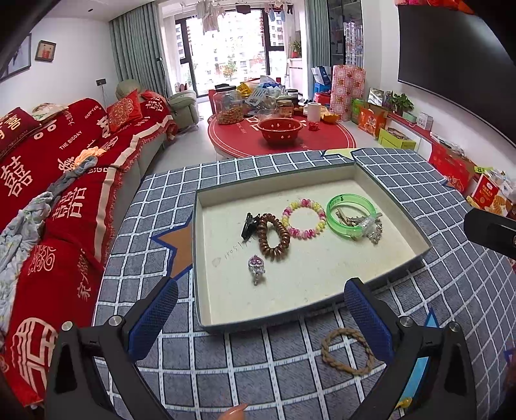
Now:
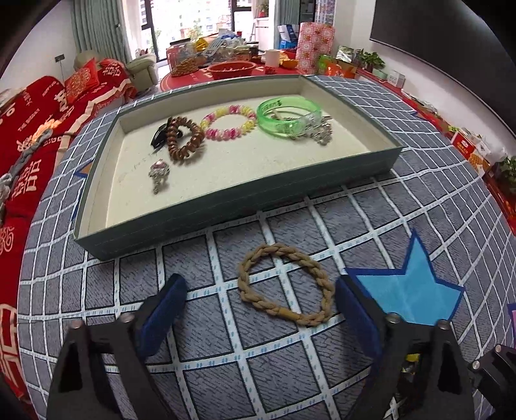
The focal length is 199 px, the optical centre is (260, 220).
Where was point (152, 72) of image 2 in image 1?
[193, 110]
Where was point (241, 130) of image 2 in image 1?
[316, 231]
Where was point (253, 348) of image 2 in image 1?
[328, 388]
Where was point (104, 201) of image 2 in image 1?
[204, 283]
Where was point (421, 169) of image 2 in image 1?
[444, 253]
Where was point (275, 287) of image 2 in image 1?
[343, 353]
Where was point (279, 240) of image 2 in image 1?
[346, 324]
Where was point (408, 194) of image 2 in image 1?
[431, 280]
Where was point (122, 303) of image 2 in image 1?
[234, 365]
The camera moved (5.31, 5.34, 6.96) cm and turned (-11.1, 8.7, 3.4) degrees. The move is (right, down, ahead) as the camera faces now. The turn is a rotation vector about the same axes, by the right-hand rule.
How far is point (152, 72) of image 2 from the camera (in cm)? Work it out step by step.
Match in image 1: (193, 110)
Lens distortion: too large to triangulate
Depth ≈ 153.1 cm
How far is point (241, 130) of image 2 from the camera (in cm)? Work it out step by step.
Match in image 1: (316, 231)
Lens distortion: too large to triangulate
Depth ≈ 19.3 cm
